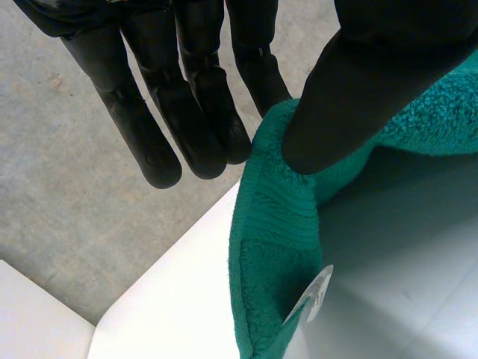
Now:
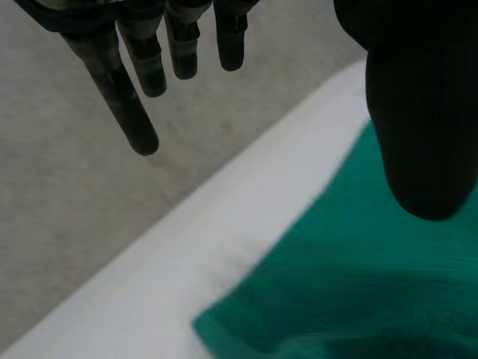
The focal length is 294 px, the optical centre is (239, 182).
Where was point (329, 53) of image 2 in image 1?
out of view
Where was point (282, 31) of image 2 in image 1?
out of view
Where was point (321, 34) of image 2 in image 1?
out of view
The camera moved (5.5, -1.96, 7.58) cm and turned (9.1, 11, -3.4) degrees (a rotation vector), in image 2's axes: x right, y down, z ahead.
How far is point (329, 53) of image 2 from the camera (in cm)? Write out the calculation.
In image 1: out of view, so can't triangulate
Depth ~ 87.5 cm
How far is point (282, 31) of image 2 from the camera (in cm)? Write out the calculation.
In image 1: out of view, so can't triangulate
Depth ~ 79.2 cm
